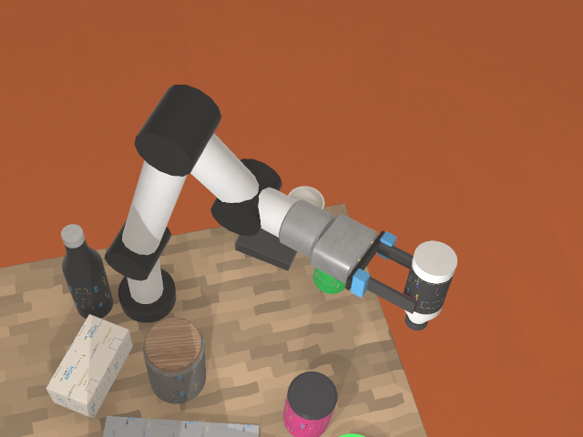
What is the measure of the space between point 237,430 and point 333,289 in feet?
0.946

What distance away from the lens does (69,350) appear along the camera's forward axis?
1194mm

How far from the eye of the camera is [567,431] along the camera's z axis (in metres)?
2.178

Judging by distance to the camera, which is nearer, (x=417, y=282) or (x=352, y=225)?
(x=417, y=282)

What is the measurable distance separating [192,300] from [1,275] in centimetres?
32.4

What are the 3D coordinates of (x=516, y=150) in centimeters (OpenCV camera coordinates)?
(79.0, -23.8, 270.2)

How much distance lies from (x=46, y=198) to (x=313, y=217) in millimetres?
1679

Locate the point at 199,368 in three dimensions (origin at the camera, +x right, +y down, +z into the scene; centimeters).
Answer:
(-13.6, 22.2, 115.7)

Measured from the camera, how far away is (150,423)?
1.196 metres

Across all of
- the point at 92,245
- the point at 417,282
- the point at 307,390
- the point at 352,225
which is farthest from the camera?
the point at 92,245

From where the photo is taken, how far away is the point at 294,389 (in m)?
1.142

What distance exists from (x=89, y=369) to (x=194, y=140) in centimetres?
49.3

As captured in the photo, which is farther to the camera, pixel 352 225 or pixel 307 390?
pixel 307 390

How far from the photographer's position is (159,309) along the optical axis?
1.276 meters

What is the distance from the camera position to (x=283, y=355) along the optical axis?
128.6 centimetres

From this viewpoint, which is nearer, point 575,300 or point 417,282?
point 417,282

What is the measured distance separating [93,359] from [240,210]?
14.75 inches

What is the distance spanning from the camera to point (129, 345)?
1.256 meters

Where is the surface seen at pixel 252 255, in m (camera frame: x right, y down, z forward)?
(-0.068, 0.065, 1.373)

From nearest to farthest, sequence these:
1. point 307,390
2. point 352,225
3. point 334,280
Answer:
1. point 352,225
2. point 307,390
3. point 334,280

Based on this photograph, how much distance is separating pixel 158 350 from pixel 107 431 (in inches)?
6.83

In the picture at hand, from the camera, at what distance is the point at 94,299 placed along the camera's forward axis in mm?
1235

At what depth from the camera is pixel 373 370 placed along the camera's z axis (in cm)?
128.2
